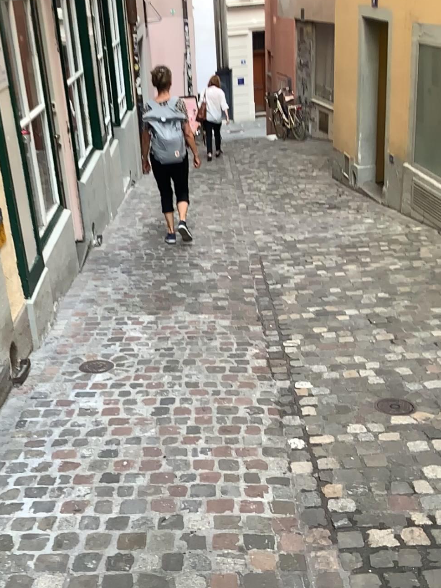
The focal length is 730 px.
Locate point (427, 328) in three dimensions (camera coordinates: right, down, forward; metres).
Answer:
(1.27, 0.21, 4.53)

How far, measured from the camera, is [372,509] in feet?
8.66

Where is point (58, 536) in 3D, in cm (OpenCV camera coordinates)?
(-56, 84, 248)

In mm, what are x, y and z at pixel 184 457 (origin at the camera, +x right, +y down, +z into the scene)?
(-150, 692, 3043)

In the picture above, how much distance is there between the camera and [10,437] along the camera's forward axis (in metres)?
3.20

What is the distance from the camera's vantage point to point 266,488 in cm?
281

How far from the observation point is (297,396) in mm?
3627

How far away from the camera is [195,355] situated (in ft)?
13.7

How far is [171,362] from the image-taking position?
4.08m

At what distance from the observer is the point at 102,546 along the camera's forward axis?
2.44 meters

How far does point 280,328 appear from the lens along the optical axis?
4.60 m

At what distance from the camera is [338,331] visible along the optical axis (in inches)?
178
